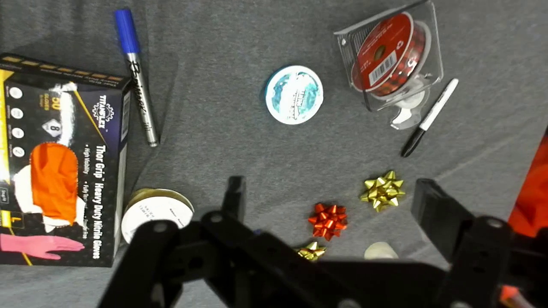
For grasp planning: is the width of the blue mint tin at pixel (293, 92) more than 4 cm? Answer yes or no.
yes

Given that the black cardboard box at pixel (63, 103) won't move, must the blue mint tin at pixel (293, 92) go left or right to reach it?
left

